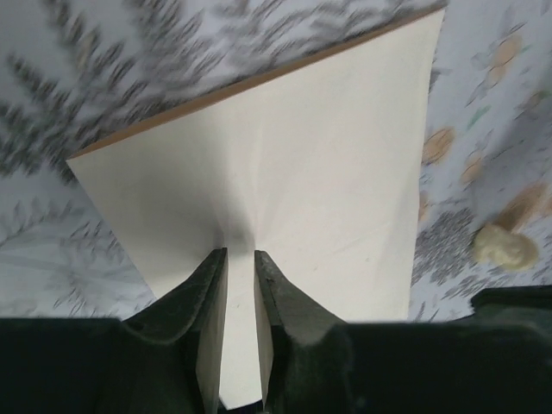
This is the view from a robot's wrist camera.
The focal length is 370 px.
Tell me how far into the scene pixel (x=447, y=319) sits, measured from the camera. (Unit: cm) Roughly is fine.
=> Somewhere near 31 cm.
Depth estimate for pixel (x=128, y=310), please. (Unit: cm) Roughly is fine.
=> 14 cm or so.
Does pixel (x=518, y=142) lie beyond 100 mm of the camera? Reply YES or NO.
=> YES.
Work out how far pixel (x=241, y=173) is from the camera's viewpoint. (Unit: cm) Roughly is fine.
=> 13 cm.
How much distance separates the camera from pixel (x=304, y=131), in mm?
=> Its depth is about 132 mm.
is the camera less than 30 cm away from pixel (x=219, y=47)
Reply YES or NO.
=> YES.
